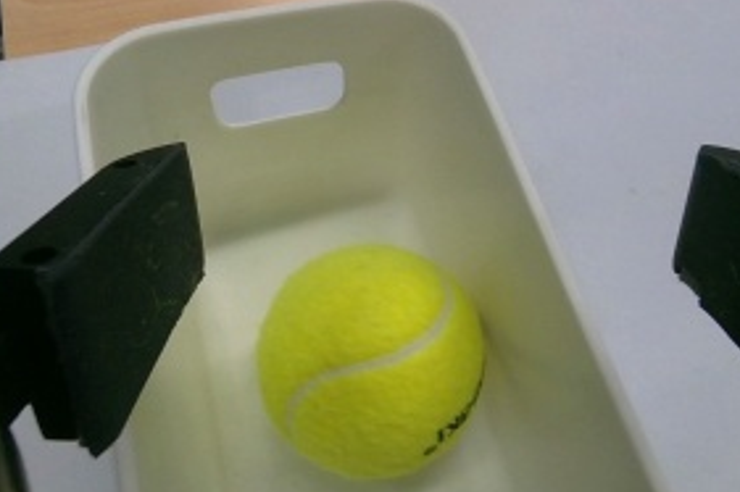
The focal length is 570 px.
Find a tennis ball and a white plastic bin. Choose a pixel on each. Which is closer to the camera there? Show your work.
Tennis ball: at (370, 348), depth ≈ 14.7 cm
White plastic bin: at (388, 164), depth ≈ 21.2 cm
Depths: 14.7 < 21.2
Closer to the camera: tennis ball
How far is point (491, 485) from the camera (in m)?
0.186
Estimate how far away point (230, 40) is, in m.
0.157
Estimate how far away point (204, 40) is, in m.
0.155
